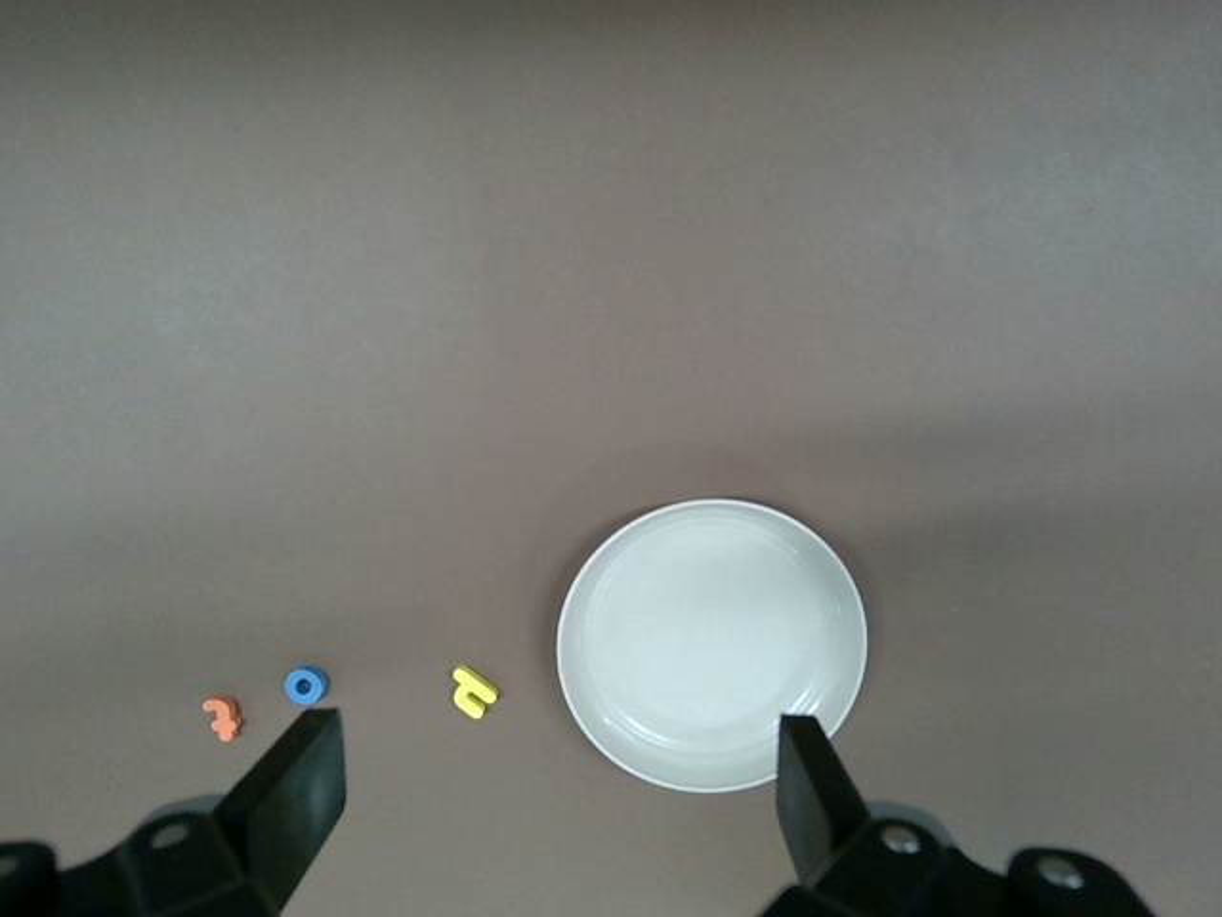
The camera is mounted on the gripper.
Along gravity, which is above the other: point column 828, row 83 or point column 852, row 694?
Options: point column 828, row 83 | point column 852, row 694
point column 852, row 694
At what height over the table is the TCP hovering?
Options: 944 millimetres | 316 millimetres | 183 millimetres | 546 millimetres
316 millimetres
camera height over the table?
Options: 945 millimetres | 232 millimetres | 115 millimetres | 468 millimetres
468 millimetres
